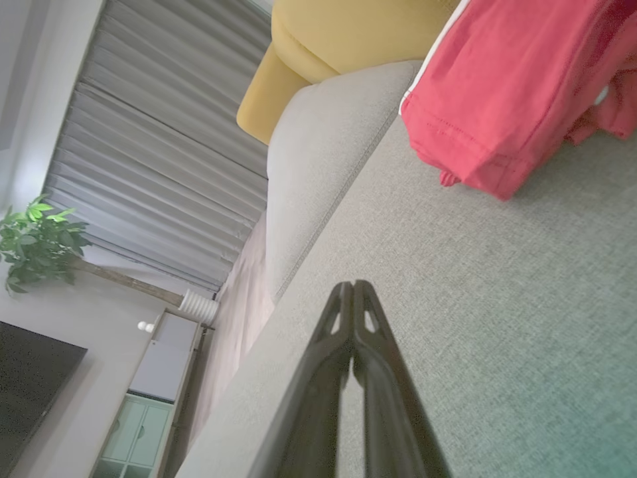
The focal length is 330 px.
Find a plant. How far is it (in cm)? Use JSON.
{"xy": [40, 241], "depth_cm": 272.4}
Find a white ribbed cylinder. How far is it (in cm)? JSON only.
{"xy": [197, 306], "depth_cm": 331.7}
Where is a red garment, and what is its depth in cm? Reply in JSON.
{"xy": [530, 55], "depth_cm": 12.5}
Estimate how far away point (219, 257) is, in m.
3.925
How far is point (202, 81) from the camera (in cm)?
312.7
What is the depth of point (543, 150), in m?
0.133
